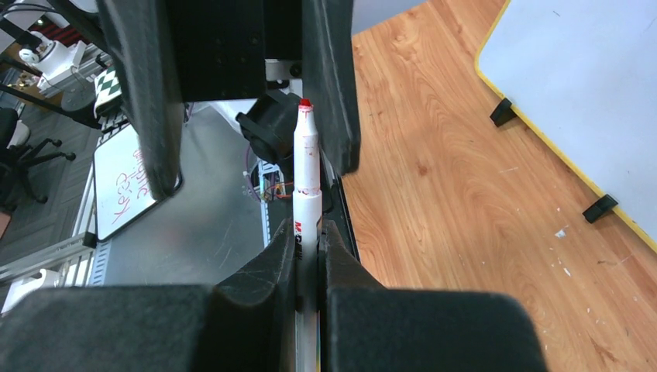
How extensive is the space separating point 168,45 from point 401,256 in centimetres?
37.0

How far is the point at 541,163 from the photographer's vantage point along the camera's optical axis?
0.400 m

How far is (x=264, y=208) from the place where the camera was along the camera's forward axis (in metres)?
0.530

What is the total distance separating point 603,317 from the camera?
313 millimetres

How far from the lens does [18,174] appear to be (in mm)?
2547

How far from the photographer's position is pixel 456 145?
0.456 metres

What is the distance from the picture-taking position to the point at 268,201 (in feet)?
1.752

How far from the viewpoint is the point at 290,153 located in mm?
469

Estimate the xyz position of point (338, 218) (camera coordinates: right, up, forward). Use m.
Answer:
(0.018, -0.048, 0.475)

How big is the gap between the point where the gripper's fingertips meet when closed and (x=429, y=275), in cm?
28.8

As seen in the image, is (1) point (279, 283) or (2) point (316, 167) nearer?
(1) point (279, 283)

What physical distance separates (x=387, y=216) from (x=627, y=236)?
0.820ft

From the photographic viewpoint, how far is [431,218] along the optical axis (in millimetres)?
422

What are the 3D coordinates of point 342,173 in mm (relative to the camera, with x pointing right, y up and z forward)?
(5, 3, 95)

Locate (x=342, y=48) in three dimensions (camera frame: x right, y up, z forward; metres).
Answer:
(0.005, 0.041, 0.099)

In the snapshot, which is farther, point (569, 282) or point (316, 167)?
point (569, 282)

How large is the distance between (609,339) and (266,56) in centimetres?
38.3

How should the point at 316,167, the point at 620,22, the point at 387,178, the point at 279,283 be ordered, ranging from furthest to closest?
the point at 387,178 > the point at 620,22 > the point at 316,167 > the point at 279,283

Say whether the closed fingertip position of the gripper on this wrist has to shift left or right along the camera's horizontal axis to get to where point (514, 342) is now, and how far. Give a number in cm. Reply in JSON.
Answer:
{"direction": "right", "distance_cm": 2.4}

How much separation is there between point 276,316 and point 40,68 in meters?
1.421

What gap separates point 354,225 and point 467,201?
0.488 ft

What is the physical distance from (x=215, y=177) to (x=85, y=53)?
91.9 centimetres

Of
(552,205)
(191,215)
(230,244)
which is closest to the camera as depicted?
(552,205)

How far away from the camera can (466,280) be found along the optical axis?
373mm

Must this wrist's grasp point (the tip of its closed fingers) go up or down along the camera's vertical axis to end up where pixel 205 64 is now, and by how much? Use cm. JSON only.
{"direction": "up", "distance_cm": 7.2}

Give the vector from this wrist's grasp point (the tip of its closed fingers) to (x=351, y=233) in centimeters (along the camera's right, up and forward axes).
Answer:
(4.2, -4.8, 30.7)
